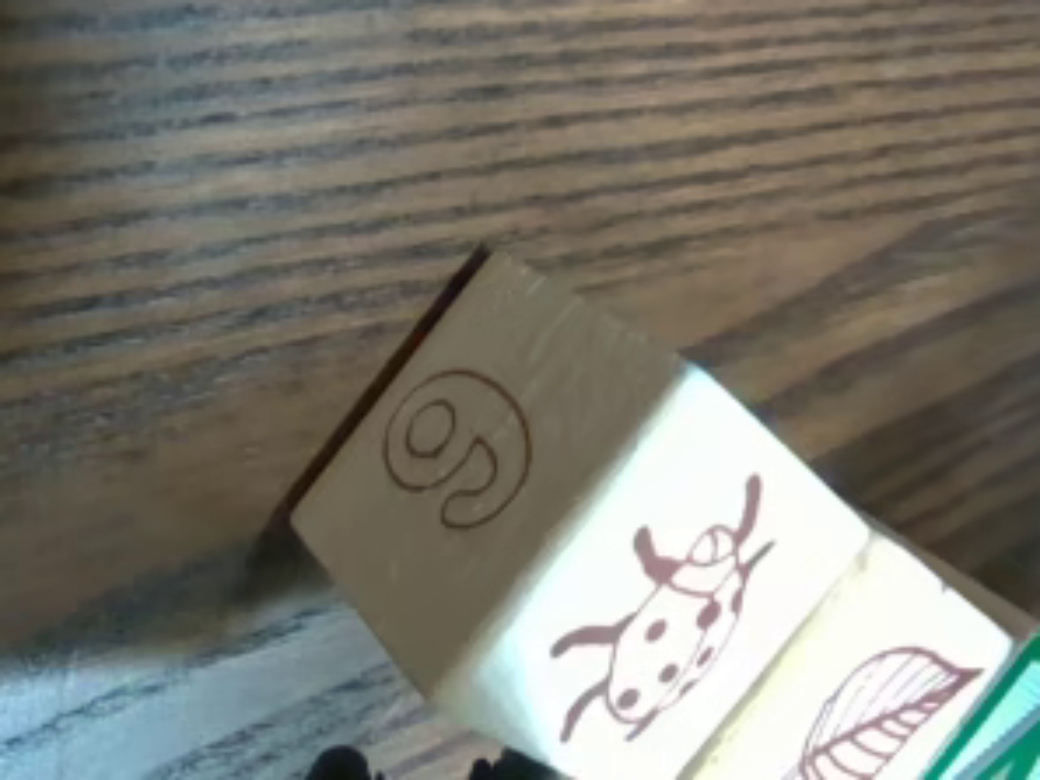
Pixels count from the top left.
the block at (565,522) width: 0.04 m
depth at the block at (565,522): 0.08 m
